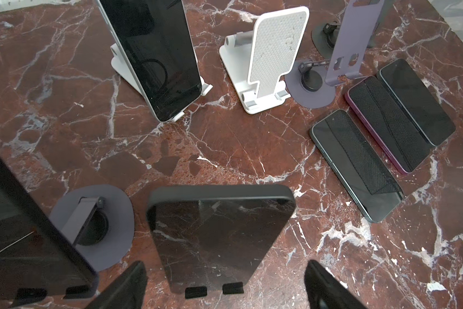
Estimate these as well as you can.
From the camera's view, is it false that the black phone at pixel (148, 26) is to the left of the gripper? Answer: no
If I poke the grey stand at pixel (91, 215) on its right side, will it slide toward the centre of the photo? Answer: no
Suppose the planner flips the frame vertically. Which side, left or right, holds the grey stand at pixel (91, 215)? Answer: left
